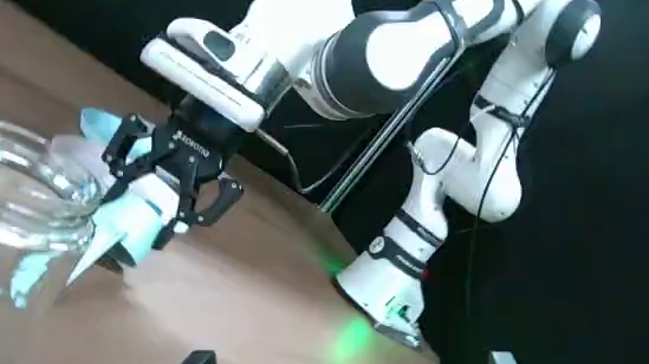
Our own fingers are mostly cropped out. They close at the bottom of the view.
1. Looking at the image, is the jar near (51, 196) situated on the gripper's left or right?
Left.
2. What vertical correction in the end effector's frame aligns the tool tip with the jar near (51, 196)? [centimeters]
Up by 5 cm.
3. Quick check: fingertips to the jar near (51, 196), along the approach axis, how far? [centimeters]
3 cm.
